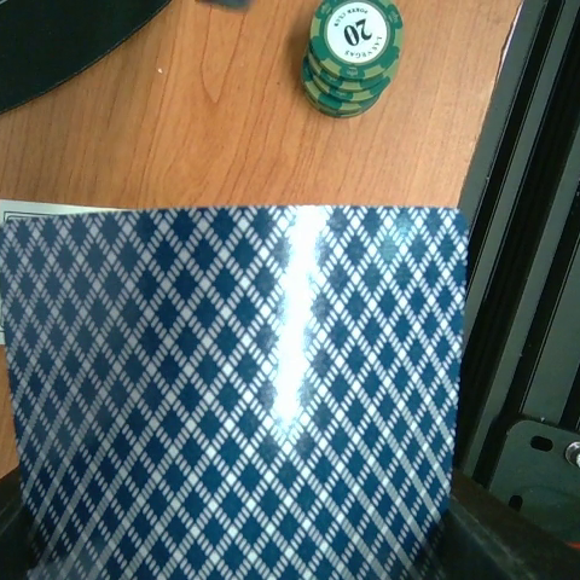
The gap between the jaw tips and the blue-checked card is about 0.049 meters.
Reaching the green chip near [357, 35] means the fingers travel 0.051 meters right, 0.087 meters up and 0.157 meters forward.
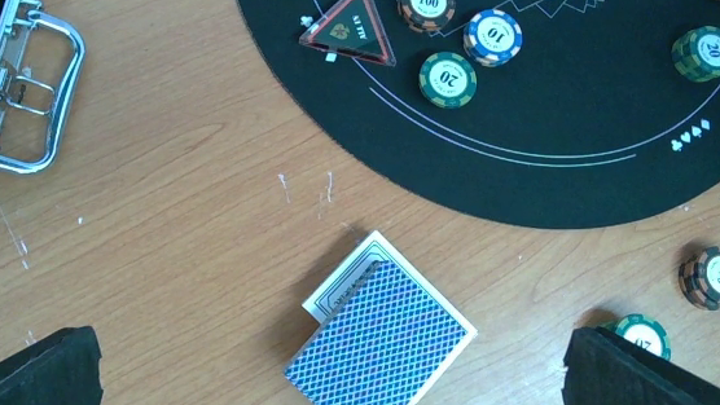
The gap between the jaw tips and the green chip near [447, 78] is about 0.282 meters.
